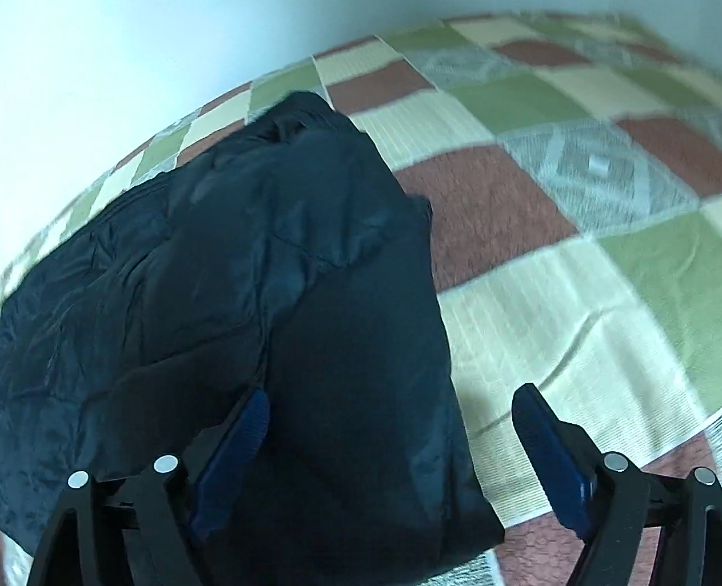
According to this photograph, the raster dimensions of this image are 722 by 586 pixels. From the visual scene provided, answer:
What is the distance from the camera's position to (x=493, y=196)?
182mm

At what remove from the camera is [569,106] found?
216mm

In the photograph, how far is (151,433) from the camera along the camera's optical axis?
13.2 centimetres

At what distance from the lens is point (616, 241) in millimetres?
141

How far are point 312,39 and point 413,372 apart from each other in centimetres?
54.4

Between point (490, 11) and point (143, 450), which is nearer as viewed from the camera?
point (143, 450)

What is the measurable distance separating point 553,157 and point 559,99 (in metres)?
0.09

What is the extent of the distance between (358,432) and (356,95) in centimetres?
31.2

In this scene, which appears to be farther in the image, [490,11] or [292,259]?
[490,11]

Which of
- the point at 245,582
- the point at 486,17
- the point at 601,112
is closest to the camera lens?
the point at 245,582

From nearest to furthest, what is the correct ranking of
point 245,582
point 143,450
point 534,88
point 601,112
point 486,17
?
1. point 245,582
2. point 143,450
3. point 601,112
4. point 534,88
5. point 486,17

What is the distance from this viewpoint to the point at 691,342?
100 mm

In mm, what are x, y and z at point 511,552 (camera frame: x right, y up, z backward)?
(50, -92, -90)

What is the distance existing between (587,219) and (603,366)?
8.3 cm

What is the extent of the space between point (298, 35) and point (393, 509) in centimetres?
59.0

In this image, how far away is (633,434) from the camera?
94 mm

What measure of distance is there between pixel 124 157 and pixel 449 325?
2.092ft

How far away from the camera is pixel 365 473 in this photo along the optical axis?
0.11 m

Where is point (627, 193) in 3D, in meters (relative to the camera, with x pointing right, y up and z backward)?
(0.153, 0.060, -0.155)

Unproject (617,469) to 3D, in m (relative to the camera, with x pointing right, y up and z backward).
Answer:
(0.058, -0.041, -0.057)

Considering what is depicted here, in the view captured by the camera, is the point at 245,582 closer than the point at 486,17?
Yes

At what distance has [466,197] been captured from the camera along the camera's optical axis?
0.19m

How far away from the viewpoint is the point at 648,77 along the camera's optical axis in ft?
0.73
